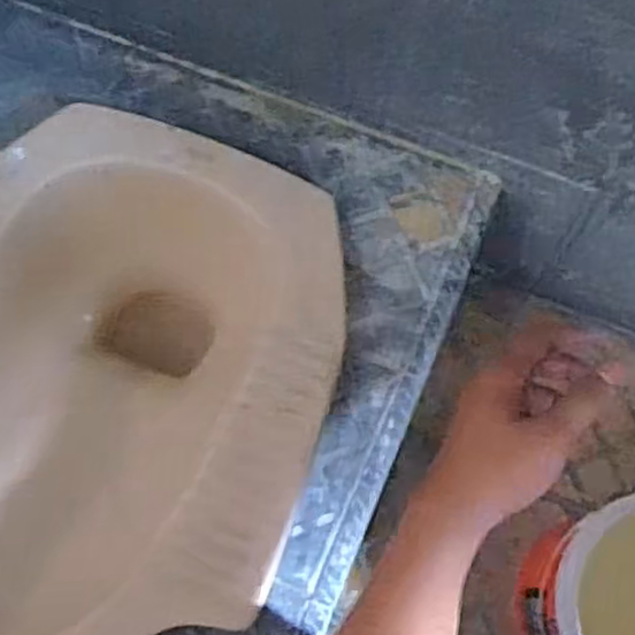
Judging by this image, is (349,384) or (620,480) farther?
(620,480)

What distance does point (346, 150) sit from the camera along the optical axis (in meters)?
0.74

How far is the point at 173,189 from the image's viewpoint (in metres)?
0.77

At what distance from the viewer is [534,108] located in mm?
642

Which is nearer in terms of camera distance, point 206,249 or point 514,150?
point 514,150

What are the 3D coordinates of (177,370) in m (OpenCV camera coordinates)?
(-0.137, 0.052, 0.784)

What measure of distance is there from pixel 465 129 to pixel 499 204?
0.10 meters

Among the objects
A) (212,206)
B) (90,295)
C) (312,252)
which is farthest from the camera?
(212,206)

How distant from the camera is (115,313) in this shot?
2.447ft

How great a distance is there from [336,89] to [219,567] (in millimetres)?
410

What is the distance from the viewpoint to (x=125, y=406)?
2.449 feet

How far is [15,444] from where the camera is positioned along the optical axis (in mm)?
670

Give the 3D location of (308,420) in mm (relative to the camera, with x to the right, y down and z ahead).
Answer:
(-7, 78, 618)

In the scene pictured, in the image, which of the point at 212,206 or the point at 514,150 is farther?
the point at 212,206

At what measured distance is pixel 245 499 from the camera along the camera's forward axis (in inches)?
23.05

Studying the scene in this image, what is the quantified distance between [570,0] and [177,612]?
1.612ft

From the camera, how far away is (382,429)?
2.174ft

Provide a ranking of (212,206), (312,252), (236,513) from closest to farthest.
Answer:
1. (236,513)
2. (312,252)
3. (212,206)

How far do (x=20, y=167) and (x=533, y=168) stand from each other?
1.431 ft

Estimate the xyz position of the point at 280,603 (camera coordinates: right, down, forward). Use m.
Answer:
(-0.029, 0.218, 0.618)

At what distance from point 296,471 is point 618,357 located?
45.1cm

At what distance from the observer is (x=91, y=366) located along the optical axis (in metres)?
0.73

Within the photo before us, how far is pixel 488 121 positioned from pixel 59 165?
1.191 ft
